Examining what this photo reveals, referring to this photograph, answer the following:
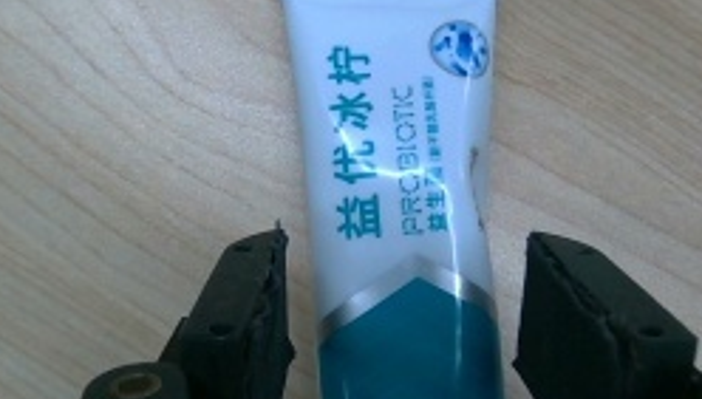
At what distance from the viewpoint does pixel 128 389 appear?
66mm

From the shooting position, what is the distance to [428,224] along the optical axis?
113 mm

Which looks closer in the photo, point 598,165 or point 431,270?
point 431,270

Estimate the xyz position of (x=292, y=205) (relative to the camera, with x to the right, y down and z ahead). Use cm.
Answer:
(-1.2, 0.1, 13.0)

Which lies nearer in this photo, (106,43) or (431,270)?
(431,270)

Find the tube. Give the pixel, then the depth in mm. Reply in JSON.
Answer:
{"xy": [397, 185], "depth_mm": 114}

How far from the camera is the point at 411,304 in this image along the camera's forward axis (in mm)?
109

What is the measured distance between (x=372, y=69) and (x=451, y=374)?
0.195 feet

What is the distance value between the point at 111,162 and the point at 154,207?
1.3cm

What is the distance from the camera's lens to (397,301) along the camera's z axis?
0.110 m

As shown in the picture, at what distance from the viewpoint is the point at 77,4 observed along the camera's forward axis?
13.5cm

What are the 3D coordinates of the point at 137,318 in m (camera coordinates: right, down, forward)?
(-0.044, 0.025, 0.126)

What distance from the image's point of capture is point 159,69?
13.3 centimetres

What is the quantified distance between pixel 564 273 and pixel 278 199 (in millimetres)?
64

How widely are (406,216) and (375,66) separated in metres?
0.030

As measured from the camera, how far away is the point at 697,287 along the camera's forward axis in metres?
0.132

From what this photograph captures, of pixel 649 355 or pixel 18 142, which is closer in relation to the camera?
pixel 649 355

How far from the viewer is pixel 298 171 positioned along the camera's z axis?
13.1 centimetres
